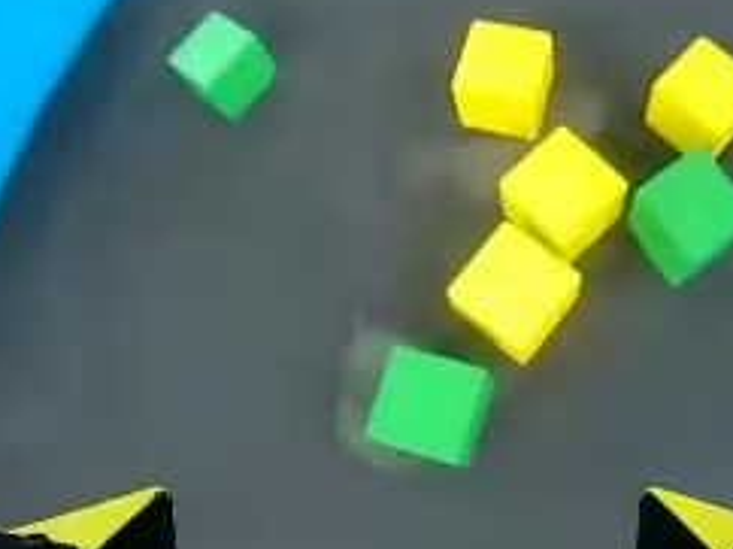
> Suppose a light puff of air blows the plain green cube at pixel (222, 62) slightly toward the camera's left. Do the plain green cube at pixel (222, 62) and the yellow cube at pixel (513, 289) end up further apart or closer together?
Further apart
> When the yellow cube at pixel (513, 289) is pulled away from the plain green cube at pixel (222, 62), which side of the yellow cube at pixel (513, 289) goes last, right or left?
Left
